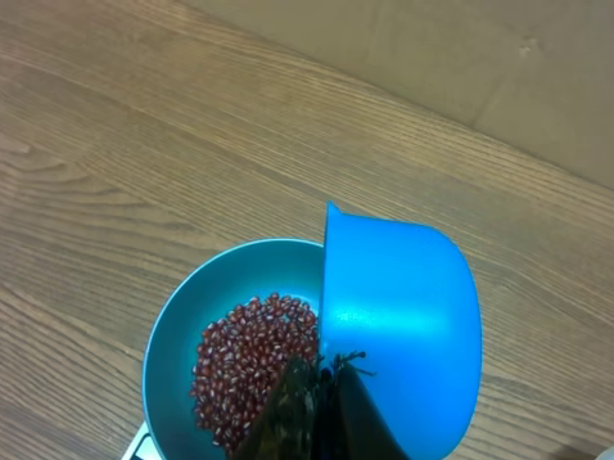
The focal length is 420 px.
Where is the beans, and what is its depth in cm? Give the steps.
Location: (244, 366)
Edge pixels: (196, 418), (298, 298)
Apparent size = √((298 − 196)² + (418 − 298)²) = 157 px
Actual size ≈ 11.0 cm
Depth = focal length × actual size / apparent size = 420 × 11.0 / 157 = 29.4 cm
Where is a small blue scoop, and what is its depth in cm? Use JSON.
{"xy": [401, 315], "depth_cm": 10.3}
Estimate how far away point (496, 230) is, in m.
0.43
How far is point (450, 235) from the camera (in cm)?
42.3
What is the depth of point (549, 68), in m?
0.39
